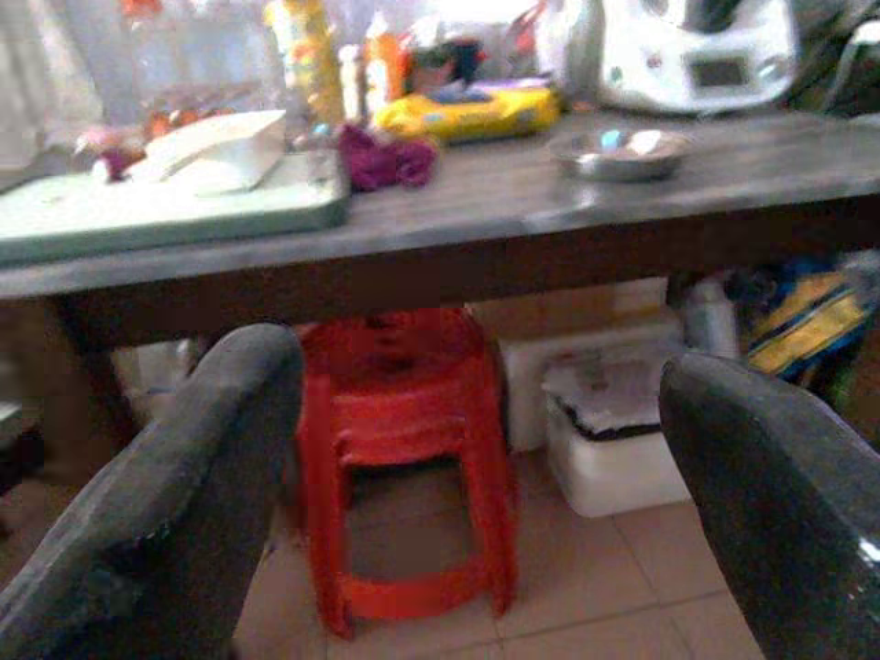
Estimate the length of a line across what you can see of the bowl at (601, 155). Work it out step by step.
Real size ≈ 13.0 cm
Opposite edges: (554, 155), (685, 155)
Size in pixels = 685 - 554 = 131 px
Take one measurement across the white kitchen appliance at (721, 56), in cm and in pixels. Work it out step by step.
Real size ≈ 30.8 cm
Opposite edges: (600, 56), (796, 56)
Size in pixels = 796 - 600 = 196 px
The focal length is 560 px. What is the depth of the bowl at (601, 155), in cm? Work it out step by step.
Depth = focal length * real size / size in pixels = 560 * 13.0 / 131 = 55.6 cm
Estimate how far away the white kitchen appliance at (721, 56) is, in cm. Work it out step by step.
Depth = focal length * real size / size in pixels = 560 * 30.8 / 196 = 88.0 cm
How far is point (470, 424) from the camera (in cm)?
76.2
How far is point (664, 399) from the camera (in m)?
0.101
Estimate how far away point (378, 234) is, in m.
0.489
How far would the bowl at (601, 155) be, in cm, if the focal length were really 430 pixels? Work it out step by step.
Depth = focal length * real size / size in pixels = 430 * 13.0 / 131 = 42.7 cm
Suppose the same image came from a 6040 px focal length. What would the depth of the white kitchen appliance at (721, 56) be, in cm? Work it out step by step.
Depth = focal length * real size / size in pixels = 6040 * 30.8 / 196 = 949.1 cm
